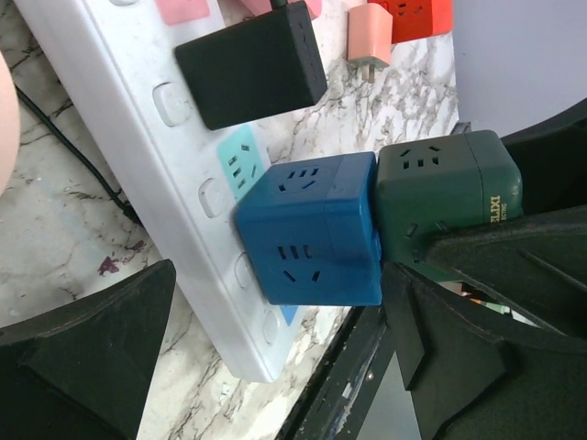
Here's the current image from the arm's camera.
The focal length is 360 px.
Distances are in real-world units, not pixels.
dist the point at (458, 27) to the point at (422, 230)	55.8 cm.
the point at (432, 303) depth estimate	10.1 cm.
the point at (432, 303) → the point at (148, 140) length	10.9 cm.
